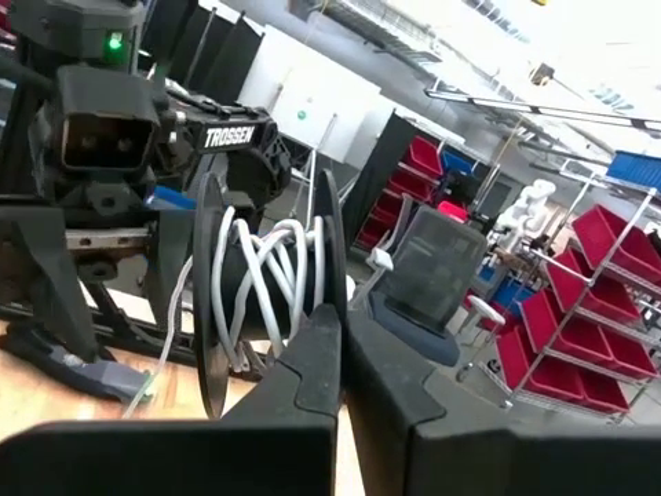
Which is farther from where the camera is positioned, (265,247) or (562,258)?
(562,258)

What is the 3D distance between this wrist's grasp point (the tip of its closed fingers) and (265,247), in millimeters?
30

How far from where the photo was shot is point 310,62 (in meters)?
4.66

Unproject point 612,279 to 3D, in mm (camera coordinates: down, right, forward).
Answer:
(205, 1842, 3049)

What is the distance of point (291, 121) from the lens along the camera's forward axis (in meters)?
4.83

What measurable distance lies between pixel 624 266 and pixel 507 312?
2.609 ft

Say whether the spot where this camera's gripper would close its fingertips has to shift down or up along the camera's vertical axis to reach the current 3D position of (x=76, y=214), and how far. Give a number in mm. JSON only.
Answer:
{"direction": "up", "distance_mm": 38}

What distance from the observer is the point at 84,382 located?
58.6 cm

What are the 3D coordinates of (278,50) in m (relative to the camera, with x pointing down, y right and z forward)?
(-2.009, -0.535, 4.512)

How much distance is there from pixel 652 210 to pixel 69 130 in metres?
3.54

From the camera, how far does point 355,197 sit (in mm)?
4853

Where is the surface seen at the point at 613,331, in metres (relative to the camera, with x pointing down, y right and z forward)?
(0.587, 1.978, 3.256)

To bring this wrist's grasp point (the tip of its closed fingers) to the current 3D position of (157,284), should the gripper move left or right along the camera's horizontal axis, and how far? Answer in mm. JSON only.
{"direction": "left", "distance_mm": 100}

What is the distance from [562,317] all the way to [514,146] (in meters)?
3.32

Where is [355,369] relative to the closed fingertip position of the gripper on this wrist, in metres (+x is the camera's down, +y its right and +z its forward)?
(0.004, 0.002, -0.024)

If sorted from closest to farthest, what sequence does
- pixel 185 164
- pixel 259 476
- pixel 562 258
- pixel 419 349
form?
pixel 259 476
pixel 185 164
pixel 419 349
pixel 562 258

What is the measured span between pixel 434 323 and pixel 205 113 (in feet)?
7.42

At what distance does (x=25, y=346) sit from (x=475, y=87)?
18.957ft

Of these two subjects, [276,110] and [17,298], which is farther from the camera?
[276,110]

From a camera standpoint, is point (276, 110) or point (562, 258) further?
point (276, 110)

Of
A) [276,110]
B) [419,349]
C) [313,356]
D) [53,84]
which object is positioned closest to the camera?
[313,356]

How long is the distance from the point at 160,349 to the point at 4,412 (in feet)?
0.82

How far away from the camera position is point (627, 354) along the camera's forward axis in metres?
3.34

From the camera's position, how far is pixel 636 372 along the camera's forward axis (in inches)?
130.88

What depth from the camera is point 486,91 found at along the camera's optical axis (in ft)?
18.12

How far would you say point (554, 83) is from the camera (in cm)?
504.7

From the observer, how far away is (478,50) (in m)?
5.04
